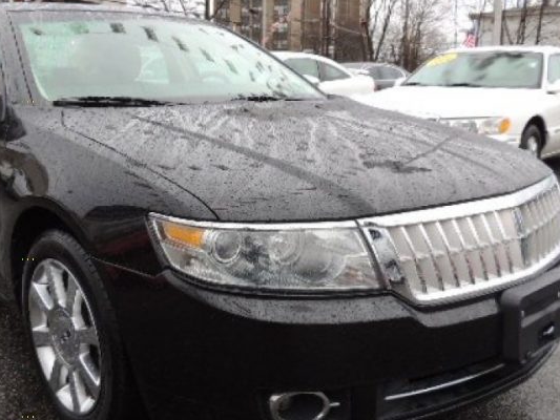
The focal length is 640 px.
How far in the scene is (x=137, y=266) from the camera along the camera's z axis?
1726mm

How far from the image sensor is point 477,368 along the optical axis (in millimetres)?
1857

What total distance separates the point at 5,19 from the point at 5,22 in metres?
0.04

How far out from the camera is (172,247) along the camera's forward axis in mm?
1683

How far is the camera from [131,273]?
1737mm

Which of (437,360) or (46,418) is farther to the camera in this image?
(46,418)

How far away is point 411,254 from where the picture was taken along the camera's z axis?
1.73m

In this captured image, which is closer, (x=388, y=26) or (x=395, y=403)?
(x=395, y=403)

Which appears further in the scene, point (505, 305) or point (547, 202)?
point (547, 202)

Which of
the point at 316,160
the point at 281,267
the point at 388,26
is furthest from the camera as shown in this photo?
the point at 388,26

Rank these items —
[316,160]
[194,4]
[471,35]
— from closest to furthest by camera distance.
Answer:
1. [316,160]
2. [471,35]
3. [194,4]

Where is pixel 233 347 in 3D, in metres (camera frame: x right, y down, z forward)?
(-0.12, 0.35, 1.62)

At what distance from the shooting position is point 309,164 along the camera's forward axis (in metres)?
1.93

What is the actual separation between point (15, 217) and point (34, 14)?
1141mm

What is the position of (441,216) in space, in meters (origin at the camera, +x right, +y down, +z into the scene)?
(0.44, 0.02, 1.81)

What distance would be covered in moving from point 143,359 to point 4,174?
100 centimetres

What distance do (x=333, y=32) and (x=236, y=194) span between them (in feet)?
166

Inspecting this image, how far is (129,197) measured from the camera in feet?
5.83

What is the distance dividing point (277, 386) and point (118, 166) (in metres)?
0.78

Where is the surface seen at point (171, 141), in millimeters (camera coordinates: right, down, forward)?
(-348, -221, 2053)

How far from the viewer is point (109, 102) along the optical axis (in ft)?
8.21

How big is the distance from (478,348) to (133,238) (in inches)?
38.7

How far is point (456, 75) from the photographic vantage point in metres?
7.36
